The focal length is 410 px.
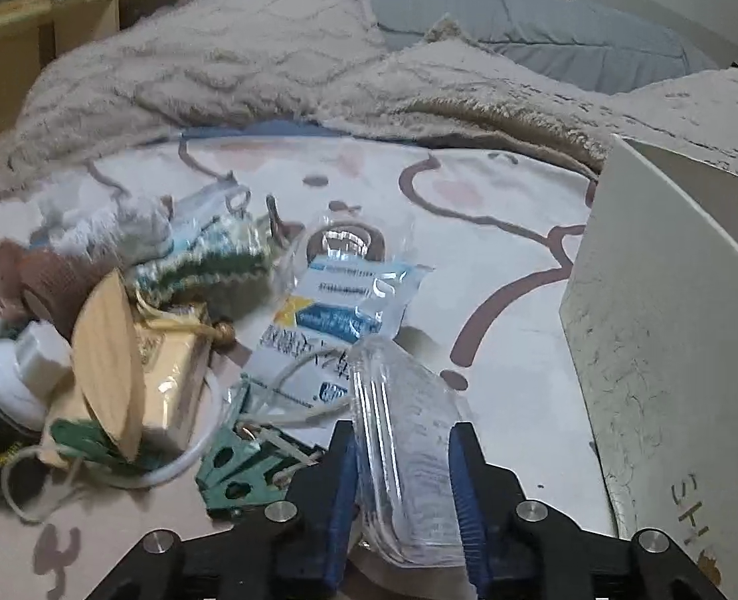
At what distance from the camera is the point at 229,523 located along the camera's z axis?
0.441 feet

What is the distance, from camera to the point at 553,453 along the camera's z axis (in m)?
0.16

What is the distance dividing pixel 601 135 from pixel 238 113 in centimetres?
46.2

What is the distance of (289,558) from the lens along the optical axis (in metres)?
0.07

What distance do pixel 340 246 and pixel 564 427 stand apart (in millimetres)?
154

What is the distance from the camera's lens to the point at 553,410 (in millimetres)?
176

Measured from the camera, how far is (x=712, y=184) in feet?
0.55

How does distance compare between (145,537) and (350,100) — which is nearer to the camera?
(145,537)

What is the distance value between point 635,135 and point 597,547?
43.1cm

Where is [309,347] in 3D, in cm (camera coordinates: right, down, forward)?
(-2.6, 2.0, 17.7)

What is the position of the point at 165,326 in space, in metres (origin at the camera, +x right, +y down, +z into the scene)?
(-0.097, 0.011, 0.178)

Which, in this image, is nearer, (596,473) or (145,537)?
(145,537)

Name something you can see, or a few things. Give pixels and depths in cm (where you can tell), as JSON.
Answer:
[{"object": "clear plastic case", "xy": [408, 404]}, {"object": "beige blanket", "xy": [269, 66], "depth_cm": 53.2}, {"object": "white shoe box", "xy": [701, 404], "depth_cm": 9.0}, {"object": "blue-white sachet", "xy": [335, 305], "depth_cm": 18.8}]

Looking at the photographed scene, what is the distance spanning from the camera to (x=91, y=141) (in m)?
0.42

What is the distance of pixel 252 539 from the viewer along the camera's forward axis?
69mm

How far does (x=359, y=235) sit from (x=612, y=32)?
79.4 centimetres

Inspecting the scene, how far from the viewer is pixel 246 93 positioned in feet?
1.70

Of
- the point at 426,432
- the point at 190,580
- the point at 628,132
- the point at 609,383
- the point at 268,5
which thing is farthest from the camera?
the point at 268,5
